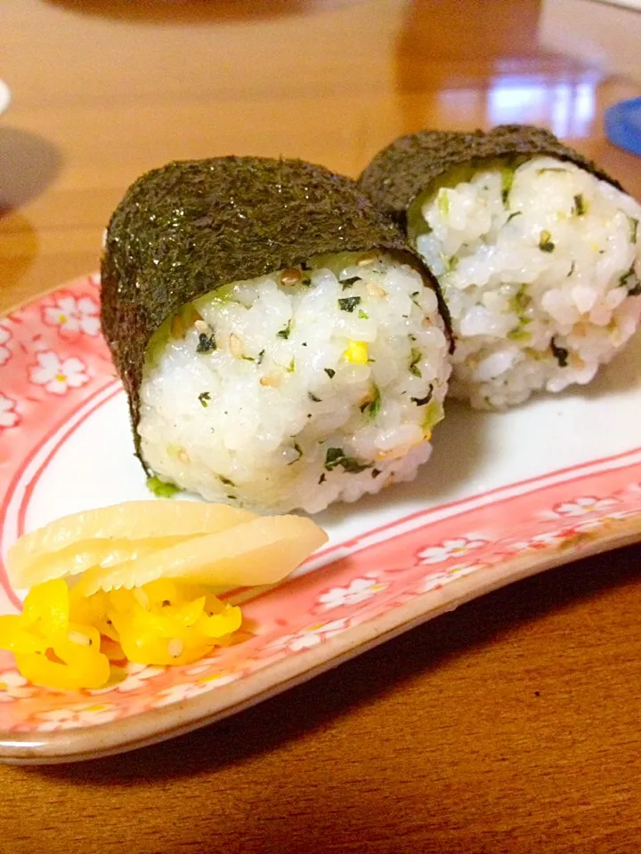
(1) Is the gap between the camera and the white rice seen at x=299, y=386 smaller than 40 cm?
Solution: yes
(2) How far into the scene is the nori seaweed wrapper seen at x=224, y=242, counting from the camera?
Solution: approx. 22.6 cm
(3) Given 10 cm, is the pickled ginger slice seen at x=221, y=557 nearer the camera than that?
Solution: no
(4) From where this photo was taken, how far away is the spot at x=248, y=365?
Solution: approx. 22.0 cm
